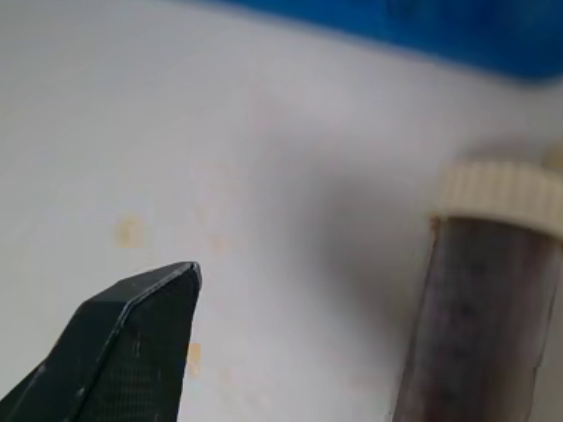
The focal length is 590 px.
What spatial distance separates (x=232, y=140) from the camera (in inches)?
6.46

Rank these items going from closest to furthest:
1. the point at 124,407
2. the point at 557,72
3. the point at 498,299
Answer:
1. the point at 124,407
2. the point at 498,299
3. the point at 557,72

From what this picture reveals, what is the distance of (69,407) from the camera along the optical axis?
0.198 ft

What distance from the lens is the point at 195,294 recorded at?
0.324 ft

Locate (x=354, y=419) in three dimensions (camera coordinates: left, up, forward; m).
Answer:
(-0.018, -0.051, 0.140)

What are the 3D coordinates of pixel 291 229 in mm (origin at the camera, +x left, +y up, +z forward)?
(-3, -5, 154)

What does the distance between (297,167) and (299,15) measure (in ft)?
0.140

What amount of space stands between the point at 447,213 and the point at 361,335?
0.131ft

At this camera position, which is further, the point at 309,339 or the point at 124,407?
the point at 309,339

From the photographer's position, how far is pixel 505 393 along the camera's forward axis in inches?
4.34

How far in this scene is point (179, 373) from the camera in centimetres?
8.9

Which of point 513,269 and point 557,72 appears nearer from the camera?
point 513,269

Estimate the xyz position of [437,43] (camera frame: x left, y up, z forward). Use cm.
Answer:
(-4.1, 4.3, 15.2)

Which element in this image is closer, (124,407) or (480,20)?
(124,407)

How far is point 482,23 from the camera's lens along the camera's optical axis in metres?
0.141

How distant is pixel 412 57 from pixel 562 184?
0.195ft

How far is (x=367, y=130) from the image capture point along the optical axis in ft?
0.514

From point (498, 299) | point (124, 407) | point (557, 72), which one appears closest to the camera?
point (124, 407)

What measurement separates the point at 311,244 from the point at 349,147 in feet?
0.091

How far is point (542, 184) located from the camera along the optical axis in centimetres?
11.6

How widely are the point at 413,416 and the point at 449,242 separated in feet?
0.121

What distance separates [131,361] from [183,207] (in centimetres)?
9.3

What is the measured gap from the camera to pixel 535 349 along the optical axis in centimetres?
11.4
